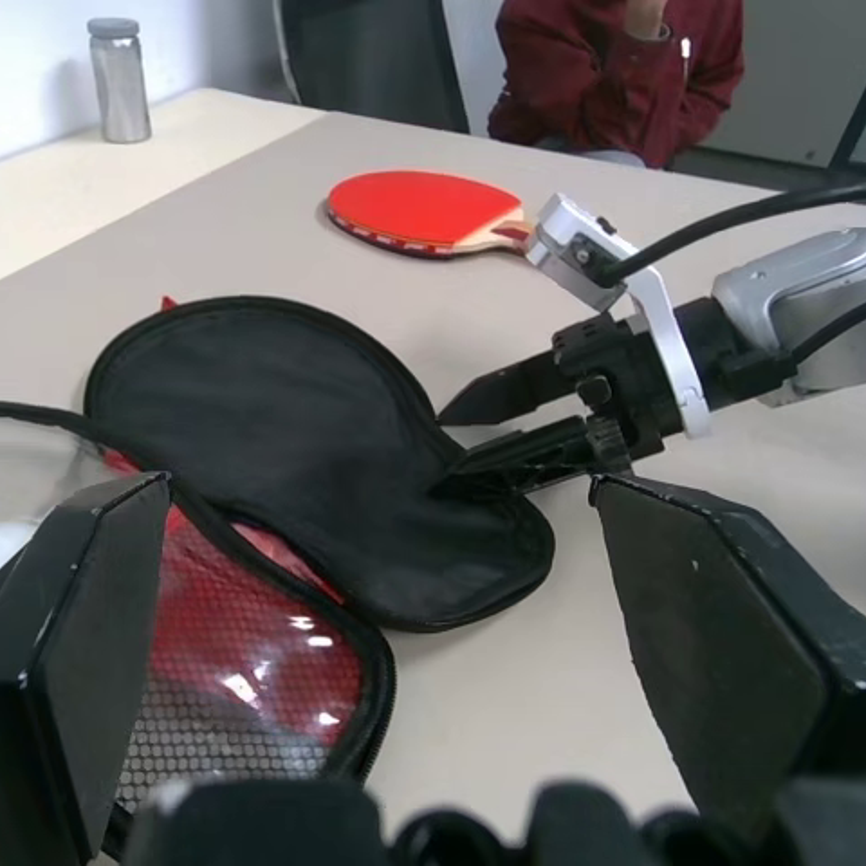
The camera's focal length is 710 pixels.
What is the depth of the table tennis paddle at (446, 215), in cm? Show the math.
Physical size ≈ 16.6 cm
Opposite edges: (327, 206), (524, 222)
Size in the image = √((524 - 327)² + (222 - 206)²) = 198 px
Distance from the camera = focal length × physical size / size in the image = 710 × 16.6 / 198 = 59.5 cm
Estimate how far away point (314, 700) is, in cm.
24.9
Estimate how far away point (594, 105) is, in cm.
110.4
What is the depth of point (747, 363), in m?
0.277
